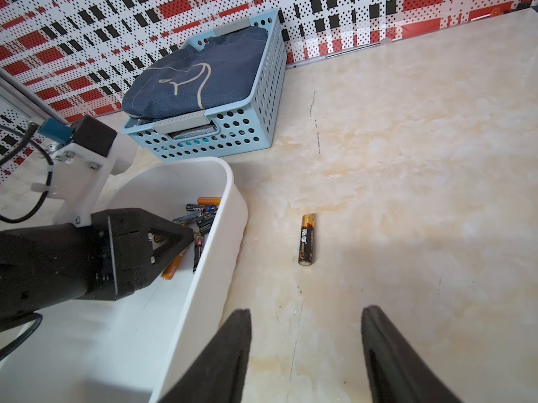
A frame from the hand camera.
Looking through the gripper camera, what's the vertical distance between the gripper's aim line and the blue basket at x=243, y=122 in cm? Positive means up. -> 3.1
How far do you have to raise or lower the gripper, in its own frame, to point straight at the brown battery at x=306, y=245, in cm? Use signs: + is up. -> -6.0
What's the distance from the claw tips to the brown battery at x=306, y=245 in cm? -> 13.9
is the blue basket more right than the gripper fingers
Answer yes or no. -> No.
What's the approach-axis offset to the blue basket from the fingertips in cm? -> 25.7
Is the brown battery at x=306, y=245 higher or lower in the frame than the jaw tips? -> Higher.
